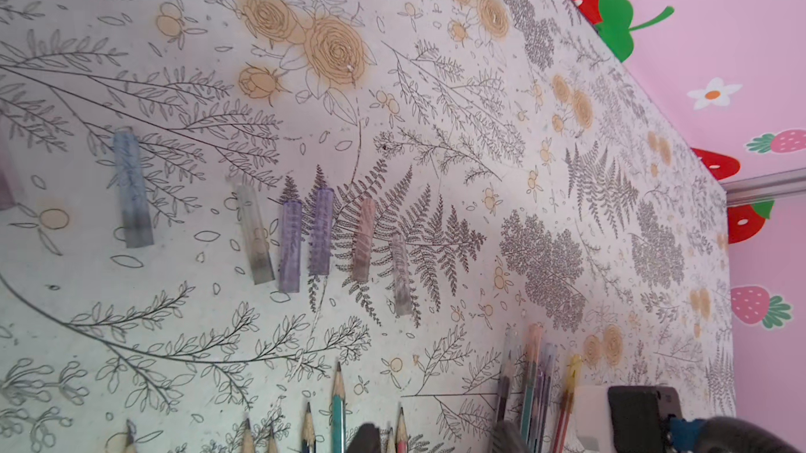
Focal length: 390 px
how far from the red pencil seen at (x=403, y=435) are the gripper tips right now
roughly 0.16 metres

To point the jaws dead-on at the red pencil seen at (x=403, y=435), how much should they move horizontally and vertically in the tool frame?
left 0.02 metres; down 0.13 metres

